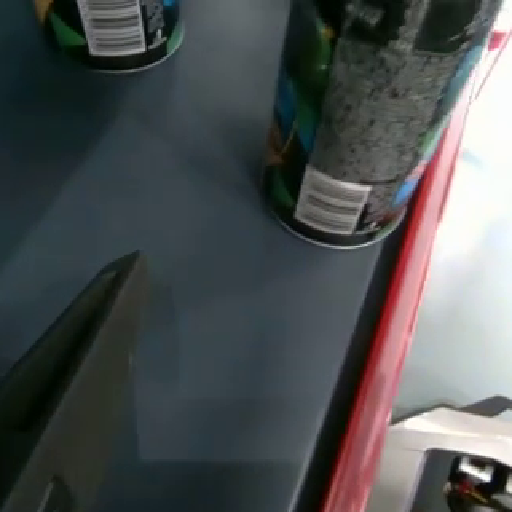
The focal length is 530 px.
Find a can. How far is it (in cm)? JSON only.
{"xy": [382, 56], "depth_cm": 13.3}
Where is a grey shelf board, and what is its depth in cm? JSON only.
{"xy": [8, 166], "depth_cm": 21.6}
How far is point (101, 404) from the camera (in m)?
0.10
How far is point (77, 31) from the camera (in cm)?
22.5
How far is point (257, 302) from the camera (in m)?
0.20
